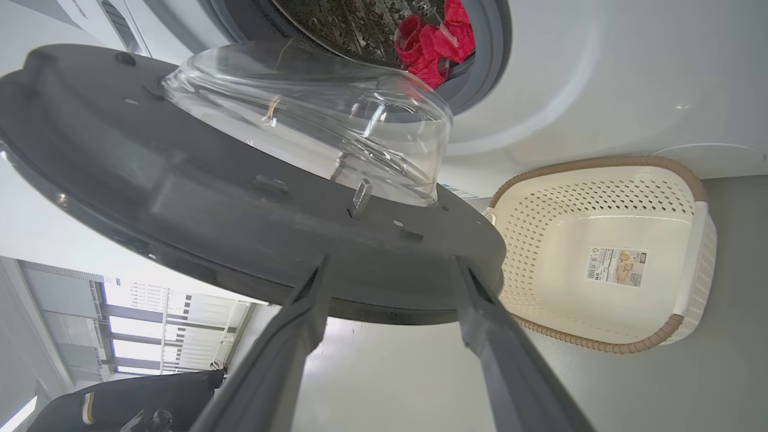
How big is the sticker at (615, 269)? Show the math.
Physical span ≈ 5.4 cm
Opposite edges: (613, 283), (619, 248)
Span in the image = √((619 - 613)² + (283 - 248)²) = 36 px
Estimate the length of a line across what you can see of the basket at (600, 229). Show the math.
Physical span ≈ 24.3 cm
Opposite edges: (588, 159), (624, 353)
Span in the image = √((624 - 588)² + (353 - 159)²) = 197 px
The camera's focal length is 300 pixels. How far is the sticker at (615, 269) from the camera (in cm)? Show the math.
Depth = focal length · physical span / span in the image = 300 · 5.4 / 36 = 45.0 cm
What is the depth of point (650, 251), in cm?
41.0
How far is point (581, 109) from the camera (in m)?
0.300
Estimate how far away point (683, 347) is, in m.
0.355
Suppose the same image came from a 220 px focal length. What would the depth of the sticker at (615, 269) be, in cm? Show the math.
Depth = focal length · physical span / span in the image = 220 · 5.4 / 36 = 33.0 cm
